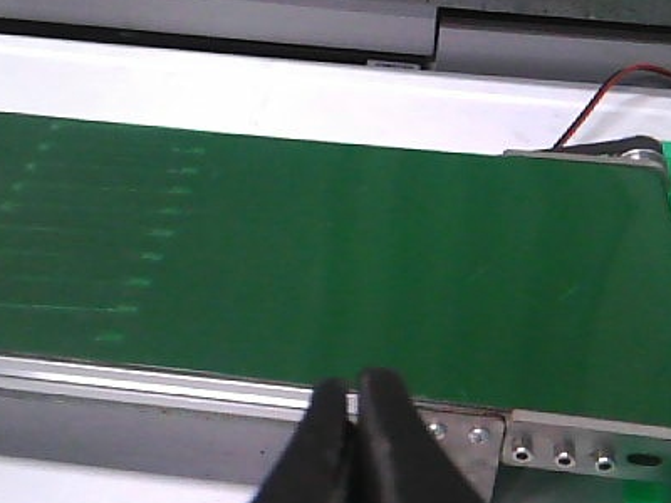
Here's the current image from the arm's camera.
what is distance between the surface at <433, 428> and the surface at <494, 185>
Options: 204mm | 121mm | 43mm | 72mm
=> 121mm
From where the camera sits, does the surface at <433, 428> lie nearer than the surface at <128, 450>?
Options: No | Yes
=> Yes
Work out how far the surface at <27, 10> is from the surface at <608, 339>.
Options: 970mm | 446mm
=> 446mm
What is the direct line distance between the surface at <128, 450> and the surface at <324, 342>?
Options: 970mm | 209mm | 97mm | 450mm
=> 97mm
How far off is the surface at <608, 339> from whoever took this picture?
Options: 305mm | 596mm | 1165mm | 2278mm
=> 305mm
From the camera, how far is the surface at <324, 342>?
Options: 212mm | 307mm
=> 307mm
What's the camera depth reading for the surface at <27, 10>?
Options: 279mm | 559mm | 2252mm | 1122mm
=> 559mm
